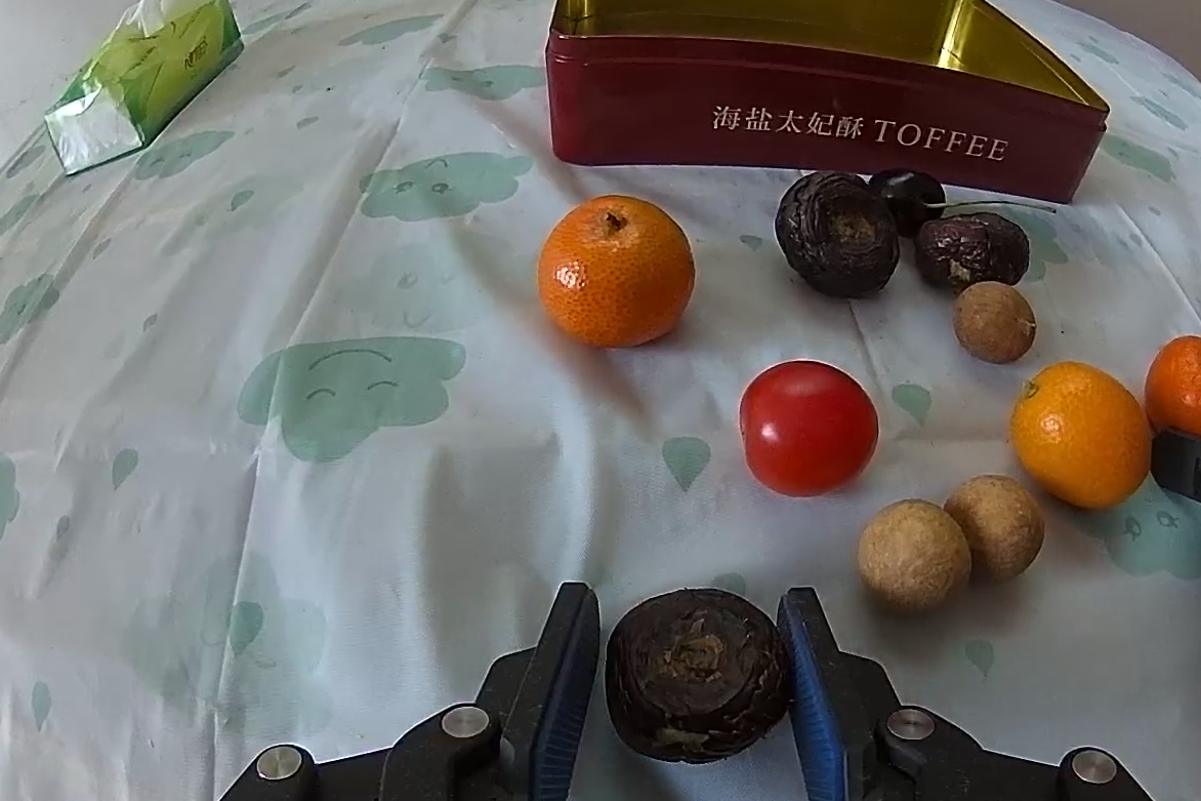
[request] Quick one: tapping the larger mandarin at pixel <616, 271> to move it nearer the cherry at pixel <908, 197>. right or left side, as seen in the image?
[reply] left
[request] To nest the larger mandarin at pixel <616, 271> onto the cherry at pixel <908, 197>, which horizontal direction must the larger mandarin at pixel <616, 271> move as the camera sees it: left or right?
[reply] right
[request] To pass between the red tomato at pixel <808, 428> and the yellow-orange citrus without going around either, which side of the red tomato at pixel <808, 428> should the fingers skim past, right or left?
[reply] right
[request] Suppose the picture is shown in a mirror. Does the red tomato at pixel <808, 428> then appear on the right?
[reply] no
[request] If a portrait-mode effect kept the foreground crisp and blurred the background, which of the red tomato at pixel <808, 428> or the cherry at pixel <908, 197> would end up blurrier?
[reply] the cherry
